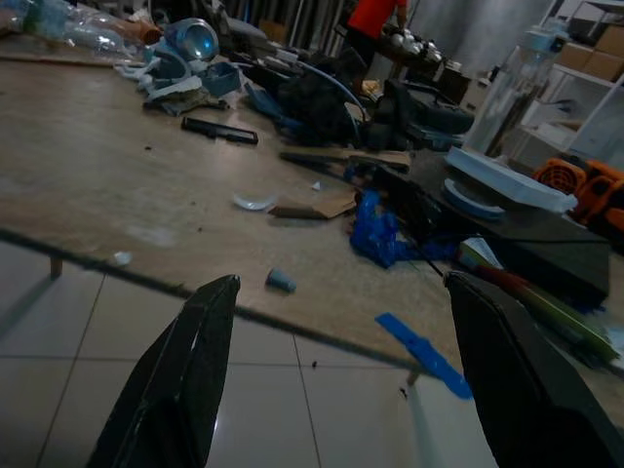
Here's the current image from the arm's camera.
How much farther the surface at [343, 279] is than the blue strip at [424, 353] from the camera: 42 millimetres.
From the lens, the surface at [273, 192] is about 383 millimetres away.
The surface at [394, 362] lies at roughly 246 millimetres from the camera.
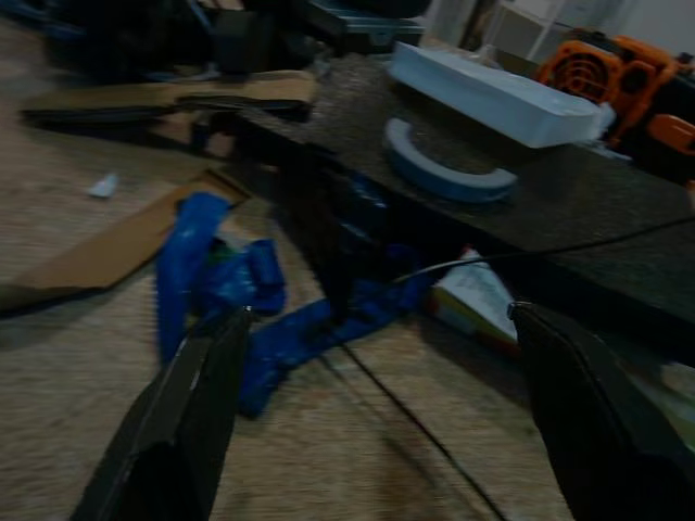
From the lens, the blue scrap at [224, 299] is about 148 millimetres away.
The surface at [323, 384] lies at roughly 154 millimetres from the camera.
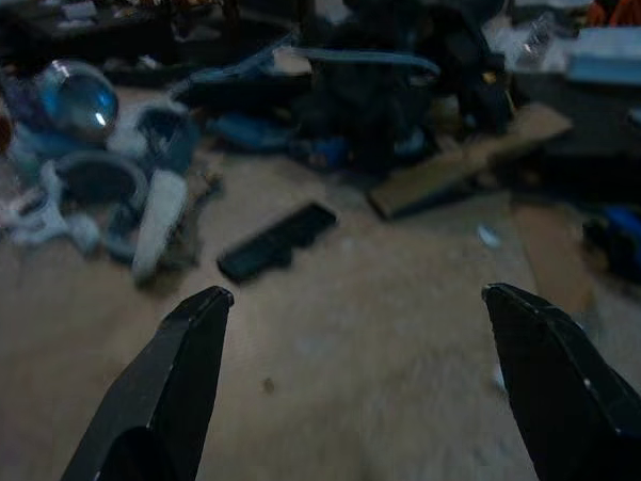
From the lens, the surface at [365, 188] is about 335 millimetres away.
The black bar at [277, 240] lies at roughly 285 millimetres from the camera.
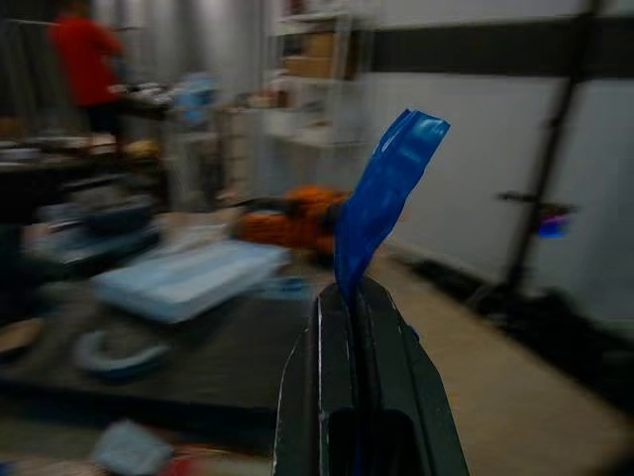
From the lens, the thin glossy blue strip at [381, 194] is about 87 millimetres away.
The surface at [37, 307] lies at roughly 367 millimetres from the camera.
